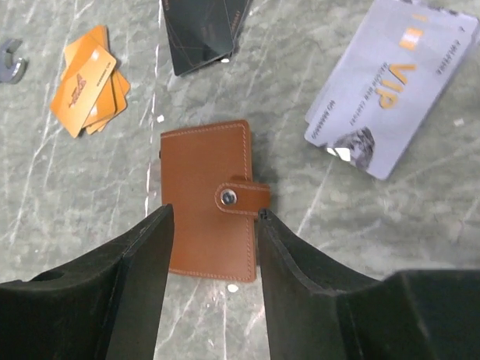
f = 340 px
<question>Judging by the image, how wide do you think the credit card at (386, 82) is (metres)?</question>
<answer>Something like 0.057 metres.</answer>
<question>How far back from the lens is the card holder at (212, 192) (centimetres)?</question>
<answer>It's roughly 22.8 centimetres from the lens.</answer>
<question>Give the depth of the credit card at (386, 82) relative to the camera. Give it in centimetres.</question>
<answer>Looks like 18.9 centimetres.</answer>
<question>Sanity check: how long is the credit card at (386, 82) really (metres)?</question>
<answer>Best guess, 0.093 metres.</answer>
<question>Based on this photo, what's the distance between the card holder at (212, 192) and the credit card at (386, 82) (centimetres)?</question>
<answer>Just about 12.5 centimetres.</answer>
